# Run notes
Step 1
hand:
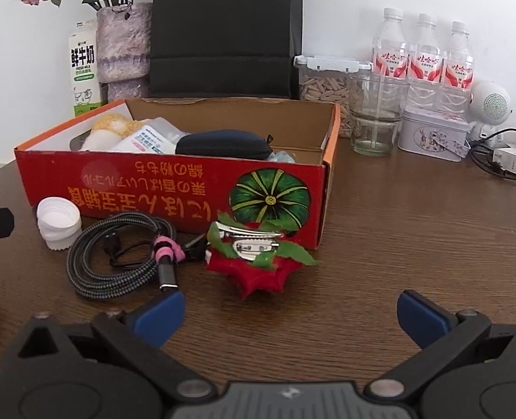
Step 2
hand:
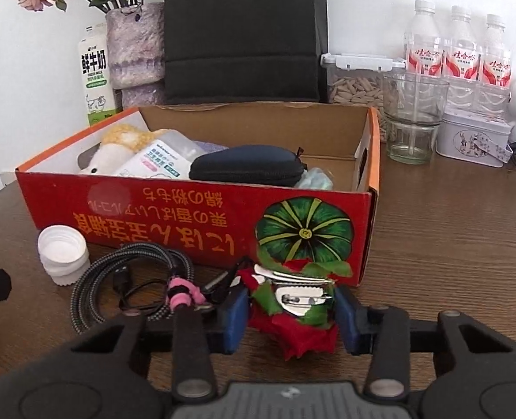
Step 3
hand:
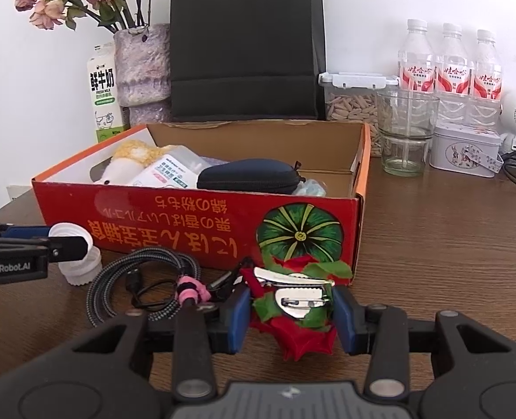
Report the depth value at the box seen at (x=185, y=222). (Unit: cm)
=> Estimated at 24.0 centimeters.
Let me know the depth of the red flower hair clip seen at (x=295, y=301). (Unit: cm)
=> The red flower hair clip seen at (x=295, y=301) sits about 13.0 centimeters away.
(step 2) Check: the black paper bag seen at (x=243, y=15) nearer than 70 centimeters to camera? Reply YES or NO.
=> YES
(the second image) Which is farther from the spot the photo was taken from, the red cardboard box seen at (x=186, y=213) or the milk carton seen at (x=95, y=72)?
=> The milk carton is deeper.
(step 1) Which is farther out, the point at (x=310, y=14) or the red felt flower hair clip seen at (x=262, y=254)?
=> It would be the point at (x=310, y=14).
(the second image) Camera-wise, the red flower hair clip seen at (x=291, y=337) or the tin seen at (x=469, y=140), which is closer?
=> The red flower hair clip, I think.
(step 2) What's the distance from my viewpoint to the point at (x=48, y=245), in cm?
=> Roughly 21.6 centimeters.
